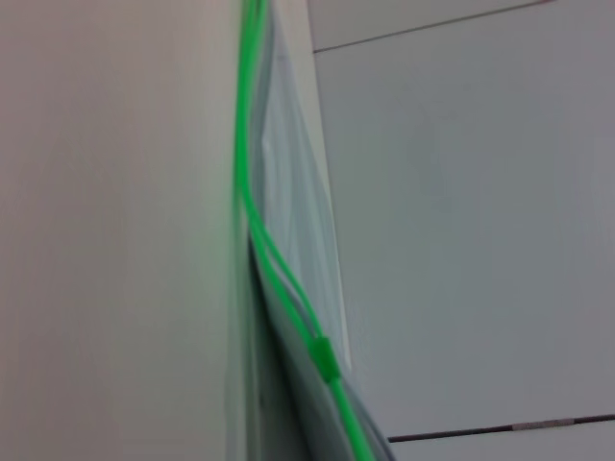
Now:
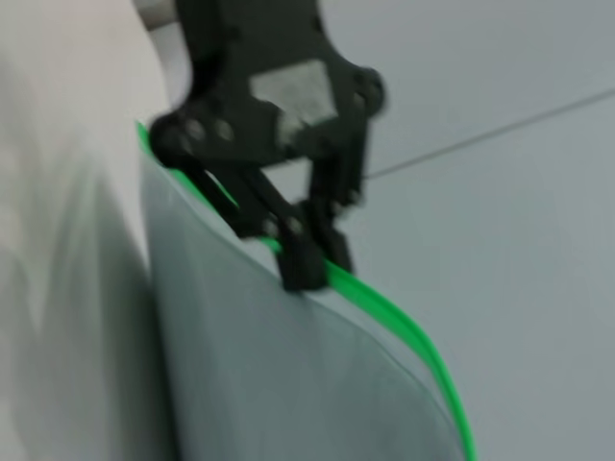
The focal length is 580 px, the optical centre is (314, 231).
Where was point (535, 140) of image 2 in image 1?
out of view
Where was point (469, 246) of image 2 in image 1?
[587, 87]
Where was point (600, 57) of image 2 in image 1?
out of view
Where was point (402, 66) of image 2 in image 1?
out of view
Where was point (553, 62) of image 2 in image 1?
out of view
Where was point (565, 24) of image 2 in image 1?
out of view
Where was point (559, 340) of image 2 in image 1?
out of view
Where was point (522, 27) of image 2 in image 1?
out of view
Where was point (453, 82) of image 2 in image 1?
out of view
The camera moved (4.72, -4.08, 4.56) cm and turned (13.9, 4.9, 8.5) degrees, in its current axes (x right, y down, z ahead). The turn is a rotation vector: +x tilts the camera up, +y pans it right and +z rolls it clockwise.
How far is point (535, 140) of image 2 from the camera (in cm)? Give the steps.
Match in image 1: out of view, so can't triangulate
Depth ≈ 56.9 cm
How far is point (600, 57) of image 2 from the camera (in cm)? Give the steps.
Match in image 1: out of view, so can't triangulate
Depth ≈ 58.7 cm
